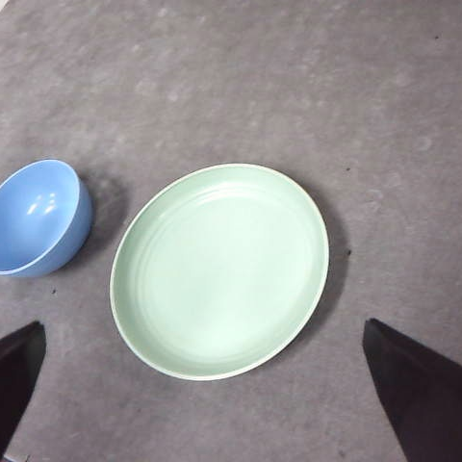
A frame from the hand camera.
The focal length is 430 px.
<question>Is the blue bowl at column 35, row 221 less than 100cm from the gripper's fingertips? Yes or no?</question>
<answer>yes</answer>
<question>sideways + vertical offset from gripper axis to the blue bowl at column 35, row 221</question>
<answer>20.0cm left; 10.6cm down</answer>
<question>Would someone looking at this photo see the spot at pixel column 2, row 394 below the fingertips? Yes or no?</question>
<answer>yes</answer>
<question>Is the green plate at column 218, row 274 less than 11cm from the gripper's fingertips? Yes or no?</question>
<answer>no</answer>
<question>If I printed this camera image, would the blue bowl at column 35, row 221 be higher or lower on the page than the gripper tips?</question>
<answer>higher</answer>
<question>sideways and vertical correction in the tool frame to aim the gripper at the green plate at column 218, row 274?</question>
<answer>1.3cm right; 10.6cm down</answer>
